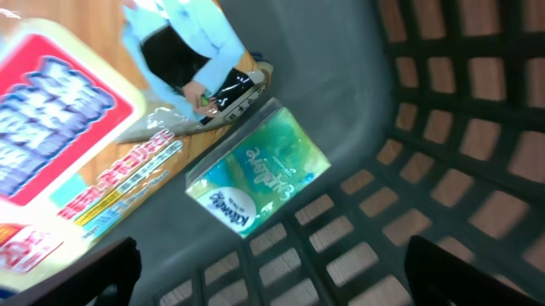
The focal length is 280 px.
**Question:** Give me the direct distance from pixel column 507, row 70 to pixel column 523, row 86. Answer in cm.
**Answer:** 0.9 centimetres

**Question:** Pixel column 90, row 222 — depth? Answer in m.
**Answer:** 0.154 metres

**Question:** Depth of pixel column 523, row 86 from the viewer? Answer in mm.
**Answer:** 108 millimetres

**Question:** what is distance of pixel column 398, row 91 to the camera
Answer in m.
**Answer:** 0.174 metres

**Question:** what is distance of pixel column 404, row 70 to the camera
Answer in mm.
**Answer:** 161 millimetres

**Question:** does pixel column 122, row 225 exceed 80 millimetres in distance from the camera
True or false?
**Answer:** true

